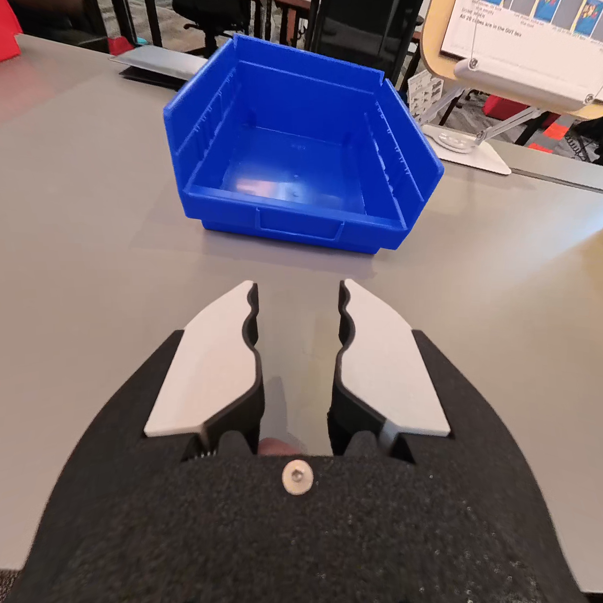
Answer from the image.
closer to camera (the spot at pixel (x=600, y=564) vs the spot at pixel (x=250, y=94)): spot at pixel (x=600, y=564)
the spot at pixel (x=297, y=50) depth (centimeters): 34.5
viewer distance to the spot at pixel (x=238, y=236) (centimeters): 26.0
the spot at pixel (x=562, y=368) depth (from camera) (centimeters): 23.6
sensor-to-spot at pixel (x=137, y=242) distance (centimeters): 23.1
distance camera to the spot at pixel (x=368, y=287) (centimeters): 25.1
